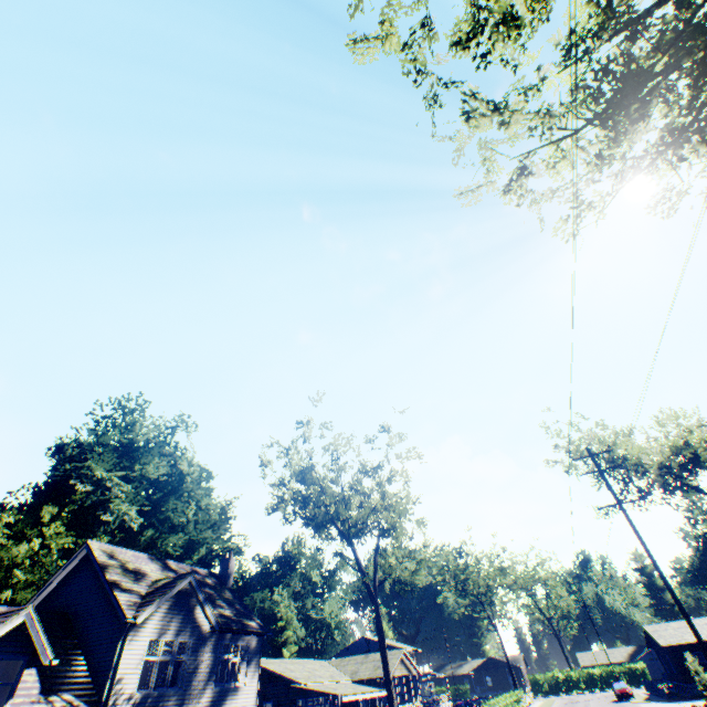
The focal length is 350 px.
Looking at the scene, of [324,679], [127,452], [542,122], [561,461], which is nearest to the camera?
[542,122]

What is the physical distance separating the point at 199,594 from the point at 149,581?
3.31m

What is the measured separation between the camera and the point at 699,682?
30016 millimetres

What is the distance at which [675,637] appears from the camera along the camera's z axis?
42125 millimetres

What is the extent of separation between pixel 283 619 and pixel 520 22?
76238 millimetres

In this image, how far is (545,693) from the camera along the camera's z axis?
65.8 metres

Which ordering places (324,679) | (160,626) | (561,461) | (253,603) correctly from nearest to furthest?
(160,626), (561,461), (324,679), (253,603)

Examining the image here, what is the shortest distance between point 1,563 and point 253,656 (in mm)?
26711

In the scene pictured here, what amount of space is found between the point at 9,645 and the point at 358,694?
2946 centimetres

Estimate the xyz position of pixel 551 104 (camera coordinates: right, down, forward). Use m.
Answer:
(6.45, -8.10, 11.50)

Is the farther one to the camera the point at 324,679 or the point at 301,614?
the point at 301,614

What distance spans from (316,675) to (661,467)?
3578 cm

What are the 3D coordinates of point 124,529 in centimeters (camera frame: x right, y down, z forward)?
(-2963, 2277, 4569)

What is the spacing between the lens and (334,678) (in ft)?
116

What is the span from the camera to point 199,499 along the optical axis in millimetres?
56562

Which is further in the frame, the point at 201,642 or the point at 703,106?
the point at 201,642

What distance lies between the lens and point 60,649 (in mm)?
16391

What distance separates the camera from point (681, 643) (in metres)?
40.8

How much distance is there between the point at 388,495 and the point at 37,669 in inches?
879

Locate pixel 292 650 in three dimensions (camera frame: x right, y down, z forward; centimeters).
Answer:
(-997, 4822, 5747)

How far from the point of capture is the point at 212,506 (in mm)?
56719

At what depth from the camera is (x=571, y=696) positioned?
5725cm
